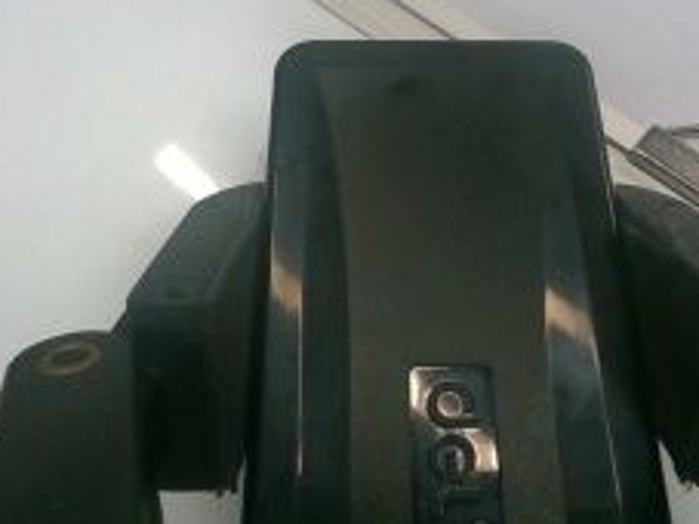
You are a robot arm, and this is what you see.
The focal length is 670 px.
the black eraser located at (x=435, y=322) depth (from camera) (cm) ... 8.0
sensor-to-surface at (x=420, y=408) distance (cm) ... 7.6
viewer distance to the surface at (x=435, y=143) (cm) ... 9.2
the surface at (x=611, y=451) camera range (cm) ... 7.4
